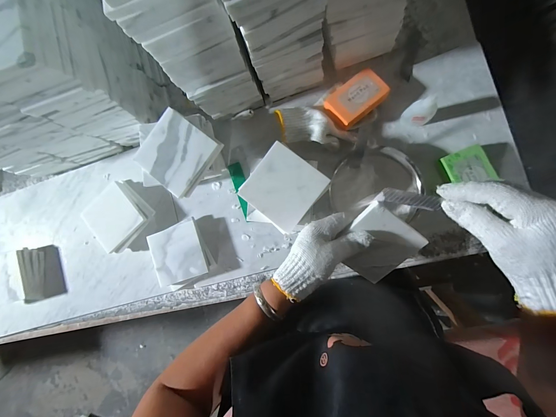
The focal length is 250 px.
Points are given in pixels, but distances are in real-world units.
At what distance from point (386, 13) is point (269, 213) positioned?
31.8cm

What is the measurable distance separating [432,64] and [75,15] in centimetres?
55.6

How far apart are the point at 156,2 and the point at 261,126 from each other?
0.26 meters

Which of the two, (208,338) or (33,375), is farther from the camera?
(33,375)

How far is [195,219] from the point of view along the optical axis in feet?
1.62

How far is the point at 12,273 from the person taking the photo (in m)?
0.52

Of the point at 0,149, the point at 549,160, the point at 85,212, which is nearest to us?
the point at 0,149

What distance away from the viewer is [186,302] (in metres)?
0.52

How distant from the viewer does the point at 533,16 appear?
3.395 ft

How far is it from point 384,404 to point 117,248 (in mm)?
514

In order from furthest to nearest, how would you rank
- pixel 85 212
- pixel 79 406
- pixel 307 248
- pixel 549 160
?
pixel 79 406 > pixel 549 160 > pixel 85 212 > pixel 307 248

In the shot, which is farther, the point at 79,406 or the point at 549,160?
the point at 79,406

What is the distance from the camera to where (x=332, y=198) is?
0.43 meters

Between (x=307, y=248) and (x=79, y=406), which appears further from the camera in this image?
(x=79, y=406)

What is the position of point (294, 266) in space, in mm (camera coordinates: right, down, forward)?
(22, 74, 323)

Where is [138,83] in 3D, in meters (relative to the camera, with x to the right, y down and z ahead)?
(-0.244, -0.219, 0.441)

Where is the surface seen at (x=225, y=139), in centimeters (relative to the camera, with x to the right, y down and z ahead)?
(-10.4, -13.6, 50.1)

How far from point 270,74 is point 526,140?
1526 mm

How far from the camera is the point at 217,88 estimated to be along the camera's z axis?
393mm

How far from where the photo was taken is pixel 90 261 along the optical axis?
1.779ft

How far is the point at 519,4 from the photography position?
3.491 ft

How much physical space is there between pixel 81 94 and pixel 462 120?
593 mm

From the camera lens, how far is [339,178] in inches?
16.87
